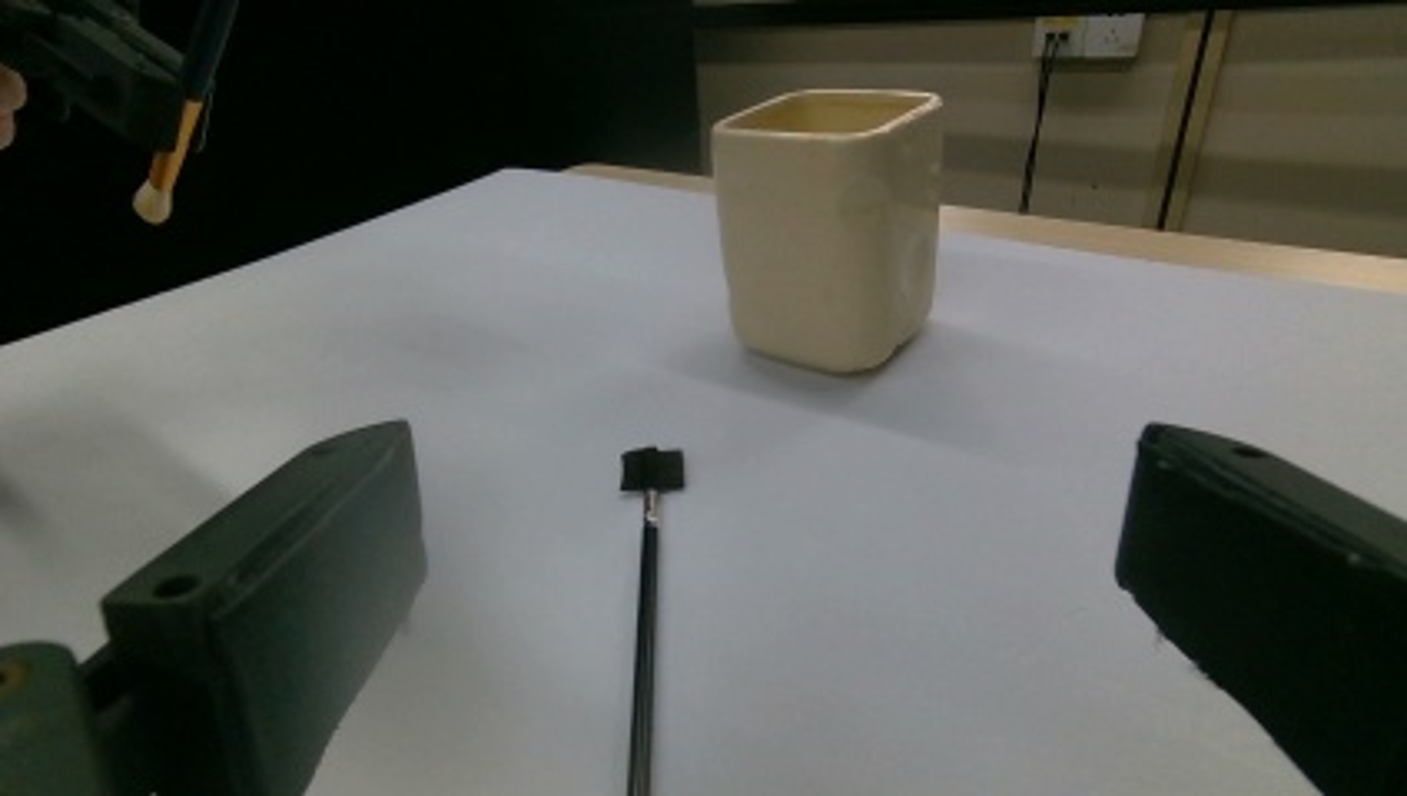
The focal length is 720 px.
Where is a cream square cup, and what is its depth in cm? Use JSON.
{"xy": [827, 157], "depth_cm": 27.6}
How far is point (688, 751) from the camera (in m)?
0.19
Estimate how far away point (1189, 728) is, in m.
0.18
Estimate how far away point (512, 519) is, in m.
0.28
